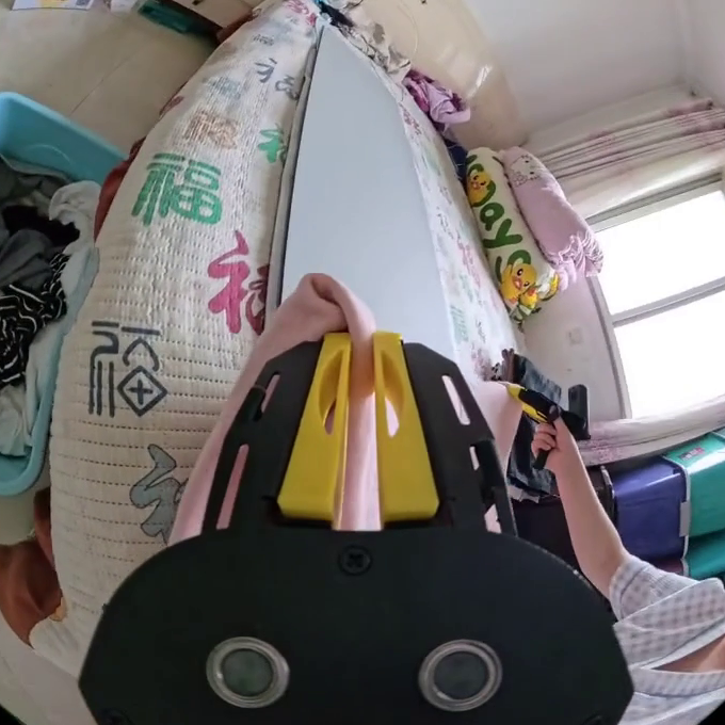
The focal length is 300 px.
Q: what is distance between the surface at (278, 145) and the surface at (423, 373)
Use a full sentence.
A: The surface at (278, 145) and the surface at (423, 373) sit about 45.2 centimeters from each other.
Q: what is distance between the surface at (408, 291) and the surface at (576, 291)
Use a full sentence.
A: The surface at (408, 291) and the surface at (576, 291) sit about 176.7 centimeters from each other.
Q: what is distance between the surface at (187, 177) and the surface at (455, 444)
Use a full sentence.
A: The surface at (187, 177) and the surface at (455, 444) sit about 35.4 centimeters from each other.
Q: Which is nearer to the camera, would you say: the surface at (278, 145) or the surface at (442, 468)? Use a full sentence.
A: From the camera's viewpoint, the closer of the surface at (278, 145) and the surface at (442, 468) is the surface at (442, 468).
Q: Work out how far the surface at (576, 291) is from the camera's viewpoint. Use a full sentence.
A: The distance between the camera and the surface at (576, 291) comes out to 164.6 centimeters.
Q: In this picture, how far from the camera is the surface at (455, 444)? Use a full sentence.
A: The surface at (455, 444) has a depth from the camera of 7.8 centimeters.
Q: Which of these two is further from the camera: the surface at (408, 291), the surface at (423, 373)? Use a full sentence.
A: When the surface at (408, 291) and the surface at (423, 373) are compared by camera distance, the farther is the surface at (408, 291).
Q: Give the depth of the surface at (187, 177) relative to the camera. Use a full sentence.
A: The camera sees the surface at (187, 177) at a depth of 25.1 centimeters.
